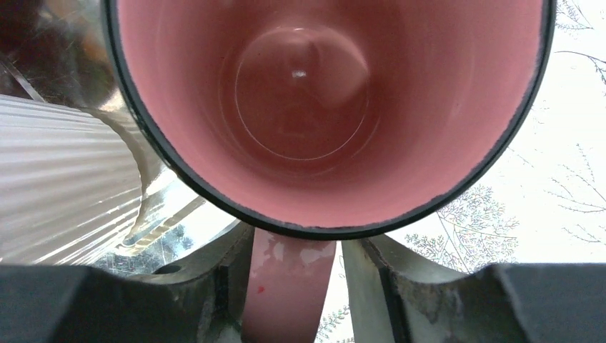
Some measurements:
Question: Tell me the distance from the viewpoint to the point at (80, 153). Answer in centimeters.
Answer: 12.3

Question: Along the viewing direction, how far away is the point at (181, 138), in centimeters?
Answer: 6.6

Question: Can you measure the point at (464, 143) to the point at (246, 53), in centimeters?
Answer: 11.8

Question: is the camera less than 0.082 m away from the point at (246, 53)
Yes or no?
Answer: no

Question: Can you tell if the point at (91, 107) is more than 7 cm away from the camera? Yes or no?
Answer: yes

